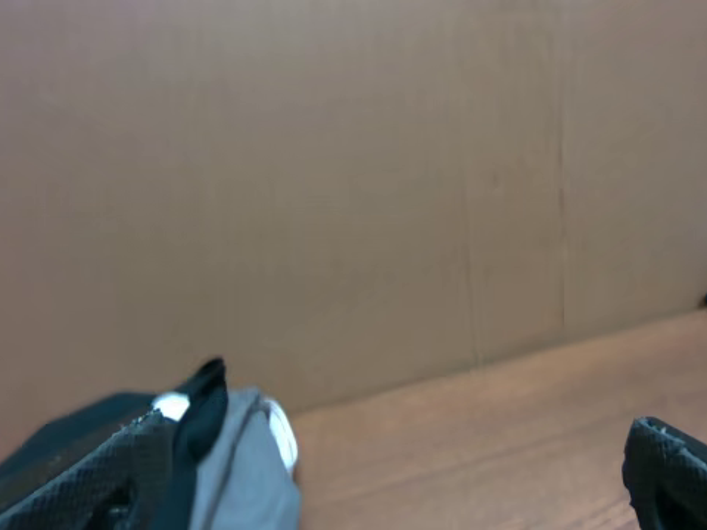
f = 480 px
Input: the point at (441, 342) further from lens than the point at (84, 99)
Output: Yes.
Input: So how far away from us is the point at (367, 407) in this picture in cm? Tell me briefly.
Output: In this image, the depth of the point at (367, 407) is roughly 62.6 centimetres.
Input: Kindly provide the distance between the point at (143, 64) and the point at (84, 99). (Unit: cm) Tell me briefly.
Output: The distance of the point at (143, 64) from the point at (84, 99) is about 6.6 centimetres.
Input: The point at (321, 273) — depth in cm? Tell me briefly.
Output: From the lens, the point at (321, 273) is about 58.6 centimetres away.
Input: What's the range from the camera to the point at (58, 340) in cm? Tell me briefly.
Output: Seen from the camera, the point at (58, 340) lies at a depth of 55.9 centimetres.
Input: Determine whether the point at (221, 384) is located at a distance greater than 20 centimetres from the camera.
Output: Yes.
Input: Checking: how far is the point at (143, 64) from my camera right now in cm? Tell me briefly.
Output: The point at (143, 64) lies at roughly 48.5 centimetres from the camera.
